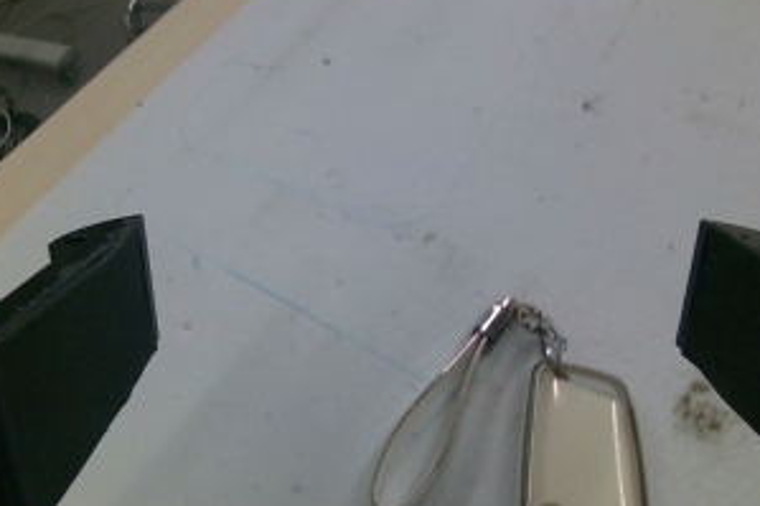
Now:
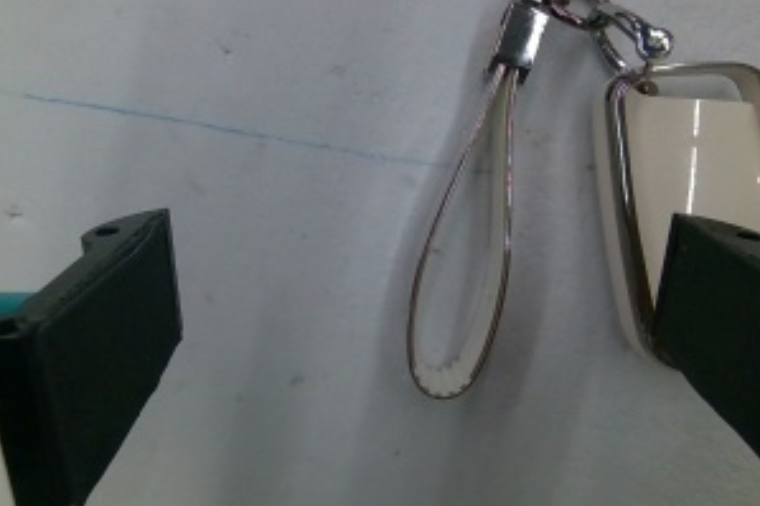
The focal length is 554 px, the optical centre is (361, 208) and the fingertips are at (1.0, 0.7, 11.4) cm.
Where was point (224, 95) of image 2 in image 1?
[329, 305]
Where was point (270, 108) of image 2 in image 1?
[351, 320]
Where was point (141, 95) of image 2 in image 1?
[285, 289]
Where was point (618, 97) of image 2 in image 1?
[539, 371]
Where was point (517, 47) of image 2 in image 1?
[483, 322]
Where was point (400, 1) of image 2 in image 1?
[439, 289]
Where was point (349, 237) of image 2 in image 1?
[365, 408]
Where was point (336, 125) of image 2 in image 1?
[383, 341]
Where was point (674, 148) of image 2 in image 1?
[569, 418]
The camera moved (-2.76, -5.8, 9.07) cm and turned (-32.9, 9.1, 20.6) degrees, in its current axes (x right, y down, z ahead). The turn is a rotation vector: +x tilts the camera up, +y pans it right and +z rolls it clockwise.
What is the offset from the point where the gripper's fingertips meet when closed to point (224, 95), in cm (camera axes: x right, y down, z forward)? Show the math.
Match in image 1: (329, 305)
Lens distortion: small
Without the rotation = (329, 305) rotated by (32.9, -9.1, -20.6) degrees = (212, 2)
Parallax in y = 2 - 95 = -93 px
Pixels from centre = 2 - 208 = -206 px
Depth = (focal length * move down - pixels from centre * move ahead) / parallax = (554 * (-5.8) - (-206) * 9.07) / (-93) = (-3213.2 - (-1868.42)) / (-93) = -1344.78 / (-93) = 14.5 cm
Right of the camera = (x - centre x) * depth / focal length = (224 - 361) * 14.5 / 554 = -3.6 cm
Down from the camera = (y - centre y) * depth / focal length = (95 - 208) * 14.5 / 554 = -3.0 cm
From the fingertips = (right, down, depth) - fingertips = (-3.6, -3.0, 14.5) - (1.0, 0.7, 11.4) = (-4.6, -3.7, 3.1) cm
Would the fingertips close on that exact spot? no
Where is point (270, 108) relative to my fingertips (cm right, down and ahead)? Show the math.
Match in image 1: (351, 320)
Lens distortion: small
Without the rotation = (351, 320) rotated by (32.9, -9.1, -20.6) degrees = (241, 10)
Parallax in y = 10 - 108 = -98 px
Pixels from centre = 10 - 208 = -198 px
Depth = (focal length * move down - pixels from centre * move ahead) / parallax = (554 * (-5.8) - (-198) * 9.07) / (-98) = (-3213.2 - (-1795.86)) / (-98) = -1417.34 / (-98) = 14.5 cm
Right of the camera = (x - centre x) * depth / focal length = (270 - 361) * 14.5 / 554 = -2.4 cm
Down from the camera = (y - centre y) * depth / focal length = (108 - 208) * 14.5 / 554 = -2.6 cm
From the fingertips = (right, down, depth) - fingertips = (-2.4, -2.6, 14.5) - (1.0, 0.7, 11.4) = (-3.4, -3.3, 3.1) cm
Would the fingertips close on that exact spot? no
